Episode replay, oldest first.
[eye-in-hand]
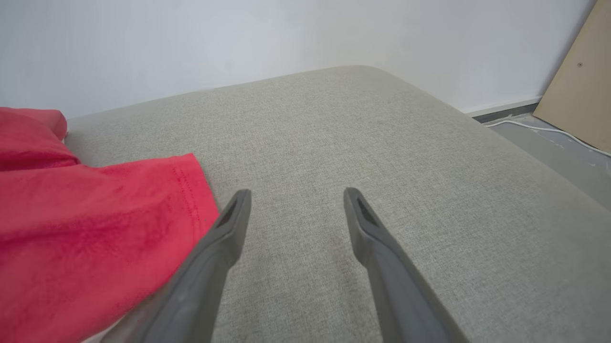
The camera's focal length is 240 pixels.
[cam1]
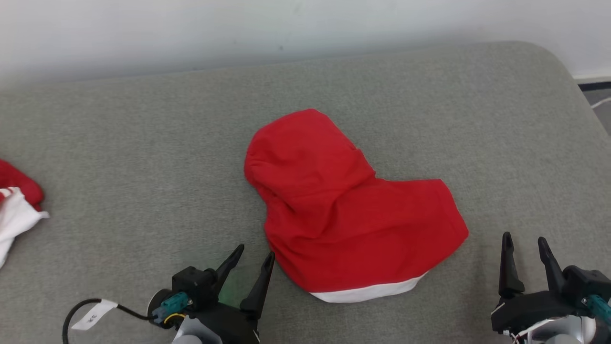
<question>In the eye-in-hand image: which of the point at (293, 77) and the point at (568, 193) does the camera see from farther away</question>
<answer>the point at (293, 77)</answer>
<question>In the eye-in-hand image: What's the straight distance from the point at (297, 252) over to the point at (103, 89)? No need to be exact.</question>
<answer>0.54 metres</answer>
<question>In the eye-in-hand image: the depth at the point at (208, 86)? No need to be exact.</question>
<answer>0.50 metres</answer>
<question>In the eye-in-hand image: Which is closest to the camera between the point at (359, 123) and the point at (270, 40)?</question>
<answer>the point at (359, 123)</answer>
